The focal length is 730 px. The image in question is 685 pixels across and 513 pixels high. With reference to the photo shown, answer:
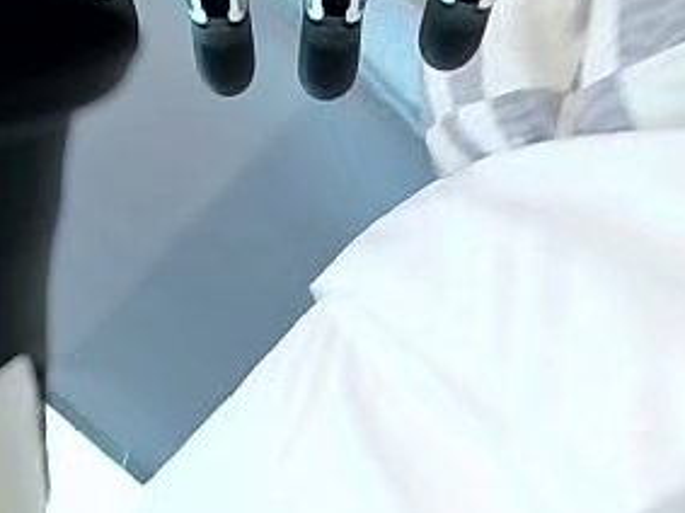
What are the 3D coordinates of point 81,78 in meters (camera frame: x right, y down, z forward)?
(-0.020, -0.014, 0.055)

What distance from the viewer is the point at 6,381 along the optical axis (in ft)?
0.211

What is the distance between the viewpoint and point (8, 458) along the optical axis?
0.221 feet

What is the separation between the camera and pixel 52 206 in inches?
2.43

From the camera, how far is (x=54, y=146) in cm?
5.9

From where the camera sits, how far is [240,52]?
20.2cm

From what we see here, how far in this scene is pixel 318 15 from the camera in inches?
7.45

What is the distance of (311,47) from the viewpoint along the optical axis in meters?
0.201

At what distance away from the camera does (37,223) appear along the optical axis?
6.1 centimetres

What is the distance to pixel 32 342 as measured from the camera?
6.6 cm
